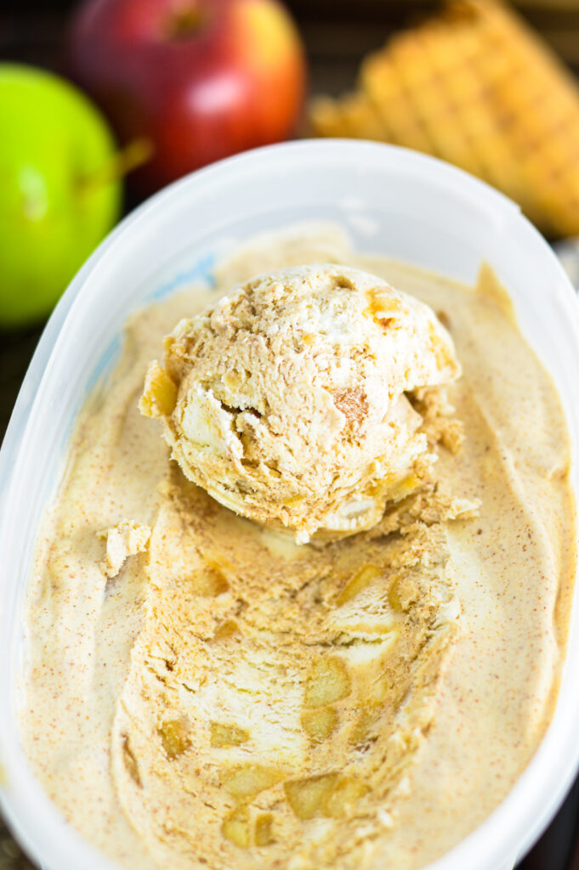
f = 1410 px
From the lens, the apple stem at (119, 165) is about 38 cm away.
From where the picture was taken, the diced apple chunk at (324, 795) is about 26 cm away.
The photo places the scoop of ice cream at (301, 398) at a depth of 27 cm.
